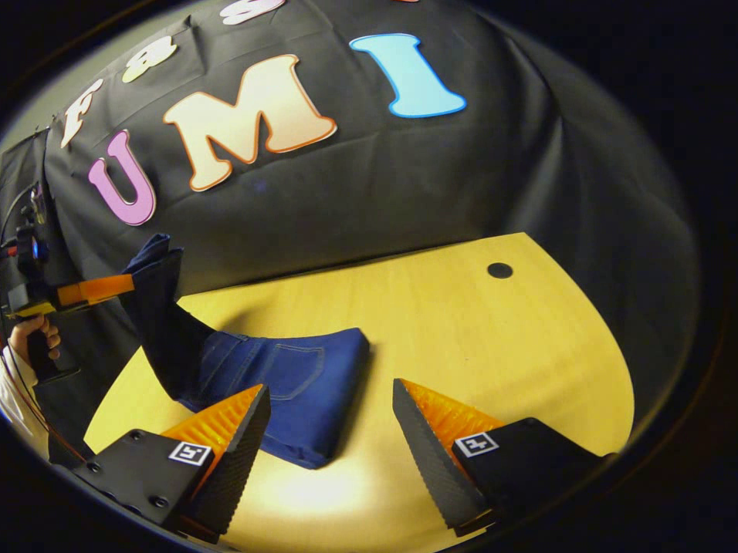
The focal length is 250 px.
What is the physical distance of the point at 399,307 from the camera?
469mm

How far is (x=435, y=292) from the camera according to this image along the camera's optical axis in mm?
474

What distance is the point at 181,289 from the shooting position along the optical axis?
67.8 cm

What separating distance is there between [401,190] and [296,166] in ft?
0.783

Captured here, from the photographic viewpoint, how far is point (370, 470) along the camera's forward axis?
0.716 ft

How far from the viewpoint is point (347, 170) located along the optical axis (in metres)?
0.492

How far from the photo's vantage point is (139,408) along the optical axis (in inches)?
12.83

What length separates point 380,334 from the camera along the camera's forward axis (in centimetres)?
42.6

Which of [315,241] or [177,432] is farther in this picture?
[315,241]

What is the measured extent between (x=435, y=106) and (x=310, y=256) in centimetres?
51.7

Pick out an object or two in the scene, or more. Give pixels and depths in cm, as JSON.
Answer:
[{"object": "table", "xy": [490, 347], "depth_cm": 33.4}, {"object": "jeans", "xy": [290, 377], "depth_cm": 32.5}]

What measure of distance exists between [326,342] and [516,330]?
12.16 inches

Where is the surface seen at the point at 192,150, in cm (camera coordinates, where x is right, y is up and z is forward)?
(-40.5, 35.7, 41.1)

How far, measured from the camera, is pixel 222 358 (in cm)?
37.2

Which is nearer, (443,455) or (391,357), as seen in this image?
(443,455)

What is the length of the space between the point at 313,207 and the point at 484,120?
0.467 metres

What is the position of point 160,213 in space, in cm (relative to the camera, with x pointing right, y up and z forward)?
(-56.7, 21.1, 49.2)

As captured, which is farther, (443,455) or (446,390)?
(446,390)
